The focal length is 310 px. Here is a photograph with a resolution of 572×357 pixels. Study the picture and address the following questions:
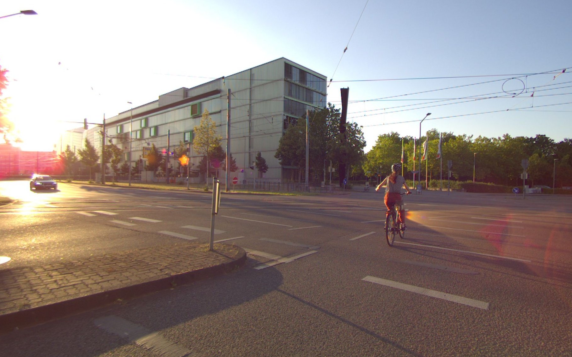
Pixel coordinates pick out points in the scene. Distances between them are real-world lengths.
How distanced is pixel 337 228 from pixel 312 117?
55.9 m

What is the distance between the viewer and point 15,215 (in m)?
9.62

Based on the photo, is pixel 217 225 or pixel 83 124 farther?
pixel 83 124

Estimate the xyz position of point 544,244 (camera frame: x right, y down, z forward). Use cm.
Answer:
(511, 126, 610)

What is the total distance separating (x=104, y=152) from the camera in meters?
43.7

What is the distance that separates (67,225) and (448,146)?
267 feet

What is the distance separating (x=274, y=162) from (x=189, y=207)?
55.5 meters

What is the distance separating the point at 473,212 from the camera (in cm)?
1068

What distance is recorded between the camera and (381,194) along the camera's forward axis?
22.5 ft

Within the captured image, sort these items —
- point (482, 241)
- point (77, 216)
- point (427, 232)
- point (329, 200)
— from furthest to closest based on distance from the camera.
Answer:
point (329, 200)
point (77, 216)
point (427, 232)
point (482, 241)

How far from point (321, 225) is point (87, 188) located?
27.4 m

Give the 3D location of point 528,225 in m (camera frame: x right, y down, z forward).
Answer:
(6.63, 1.22, 8.43)

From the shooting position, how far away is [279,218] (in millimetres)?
9273

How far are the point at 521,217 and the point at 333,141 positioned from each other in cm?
3749

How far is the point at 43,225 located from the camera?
785 centimetres

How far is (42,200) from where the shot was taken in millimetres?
14132

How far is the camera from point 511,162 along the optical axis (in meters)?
74.2

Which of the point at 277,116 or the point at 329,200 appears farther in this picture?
the point at 277,116

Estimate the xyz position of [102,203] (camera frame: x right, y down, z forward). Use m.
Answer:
(-7.54, 0.99, 12.88)

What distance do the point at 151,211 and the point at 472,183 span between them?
181 feet

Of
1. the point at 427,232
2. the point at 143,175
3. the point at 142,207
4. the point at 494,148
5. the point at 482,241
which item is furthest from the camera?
the point at 494,148

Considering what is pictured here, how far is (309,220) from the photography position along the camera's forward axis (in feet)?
28.9

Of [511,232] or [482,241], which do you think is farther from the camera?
[511,232]
